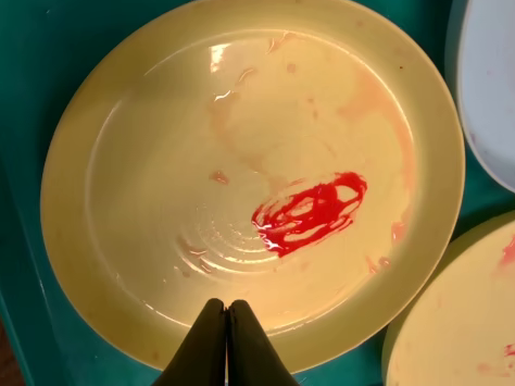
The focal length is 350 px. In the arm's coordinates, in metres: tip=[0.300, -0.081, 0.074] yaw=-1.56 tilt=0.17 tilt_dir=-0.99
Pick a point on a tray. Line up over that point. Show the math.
Tray: pixel (4, 50)
Where the gripper would land: (202, 204)
Offset right in the picture ≈ -0.075 m
Offset up in the picture ≈ 0.067 m
Picture right, in the arm's axes = (cos(yaw), sin(yaw)) = (cos(-1.56), sin(-1.56)) = (0.011, -1.000)
Picture up, in the arm's axes = (-sin(yaw), cos(yaw)) = (1.000, 0.011)
Move = offset right * picture right + offset up * picture up = -0.075 * (0.011, -1.000) + 0.067 * (1.000, 0.011) = (0.066, 0.076) m
Goal = tip + move = (0.300, -0.081) + (0.066, 0.076) = (0.366, -0.005) m
Distance to move = sqrt(0.066^2 + 0.076^2) = 0.101 m
Lined up before the move (within 0.02 m)? 0.101 >= 0.02, so no
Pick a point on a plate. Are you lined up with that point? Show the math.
Plate: pixel (253, 174)
Where the gripper would land: (202, 204)
Offset right in the picture ≈ 0.025 m
Offset up in the picture ≈ 0.014 m
Picture right, in the arm's axes = (cos(yaw), sin(yaw)) = (cos(-1.56), sin(-1.56)) = (0.011, -1.000)
Picture up, in the arm's axes = (-sin(yaw), cos(yaw)) = (1.000, 0.011)
Move = offset right * picture right + offset up * picture up = 0.025 * (0.011, -1.000) + 0.014 * (1.000, 0.011) = (0.014, -0.025) m
Goal = tip + move = (0.300, -0.081) + (0.014, -0.025) = (0.314, -0.106) m
Distance to move = sqrt(0.014^2 + (-0.025)^2) = 0.029 m
Lined up (within 0.02 m)? 0.029 >= 0.02, so no
